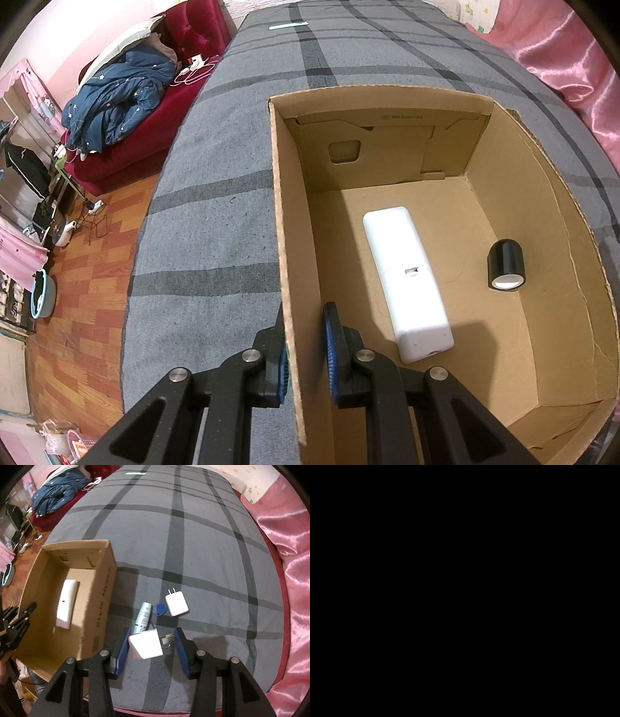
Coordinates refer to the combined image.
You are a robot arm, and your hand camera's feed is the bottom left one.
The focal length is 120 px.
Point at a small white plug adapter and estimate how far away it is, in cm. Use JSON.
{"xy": [145, 644], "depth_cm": 10.4}
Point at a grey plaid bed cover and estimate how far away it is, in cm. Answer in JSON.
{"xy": [203, 558], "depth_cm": 33.3}
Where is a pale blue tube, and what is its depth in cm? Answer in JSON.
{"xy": [142, 617], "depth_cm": 26.3}
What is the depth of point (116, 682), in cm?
22.3
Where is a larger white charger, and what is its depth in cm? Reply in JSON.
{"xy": [176, 603], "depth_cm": 27.4}
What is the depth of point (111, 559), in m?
0.243
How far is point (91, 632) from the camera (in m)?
0.178
